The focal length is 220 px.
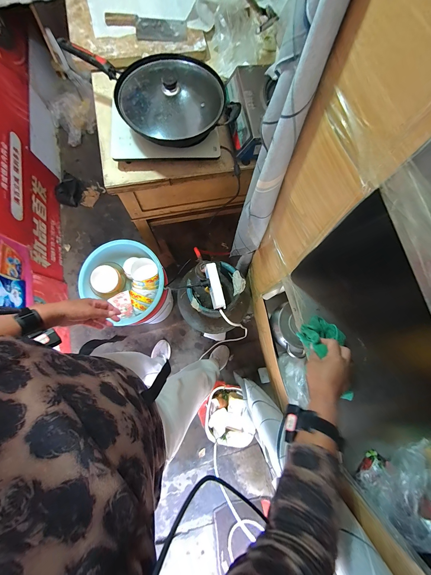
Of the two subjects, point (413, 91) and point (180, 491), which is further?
point (180, 491)

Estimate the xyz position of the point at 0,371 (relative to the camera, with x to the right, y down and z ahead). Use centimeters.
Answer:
(-20.8, 8.1, 21.2)

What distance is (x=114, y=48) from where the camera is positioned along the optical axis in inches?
31.34

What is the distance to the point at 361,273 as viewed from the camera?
808 mm

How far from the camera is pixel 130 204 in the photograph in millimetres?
872

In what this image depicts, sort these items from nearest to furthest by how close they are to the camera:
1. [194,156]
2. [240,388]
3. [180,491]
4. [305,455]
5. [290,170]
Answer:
[305,455]
[290,170]
[194,156]
[240,388]
[180,491]

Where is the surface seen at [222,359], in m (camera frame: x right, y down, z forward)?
(0.038, 0.425, 1.291)

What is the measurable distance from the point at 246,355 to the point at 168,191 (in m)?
0.998

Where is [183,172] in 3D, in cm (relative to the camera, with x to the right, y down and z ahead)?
(-11.1, -39.5, 75.8)

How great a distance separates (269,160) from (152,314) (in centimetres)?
81.5

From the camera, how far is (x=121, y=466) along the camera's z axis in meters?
0.213

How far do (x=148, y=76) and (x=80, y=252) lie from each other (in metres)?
1.140

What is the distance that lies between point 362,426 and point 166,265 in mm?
1209

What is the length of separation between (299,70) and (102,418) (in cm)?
44.8

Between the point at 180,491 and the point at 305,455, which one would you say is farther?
the point at 180,491

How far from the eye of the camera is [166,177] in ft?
2.481

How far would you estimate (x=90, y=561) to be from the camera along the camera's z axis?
0.144m

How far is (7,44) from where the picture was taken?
138.2 centimetres

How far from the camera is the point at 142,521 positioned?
18.6 cm

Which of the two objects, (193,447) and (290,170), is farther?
(193,447)

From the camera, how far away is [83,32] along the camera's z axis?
81.5 centimetres

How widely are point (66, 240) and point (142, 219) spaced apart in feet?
2.700

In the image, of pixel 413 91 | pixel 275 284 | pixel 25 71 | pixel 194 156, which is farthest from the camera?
pixel 25 71
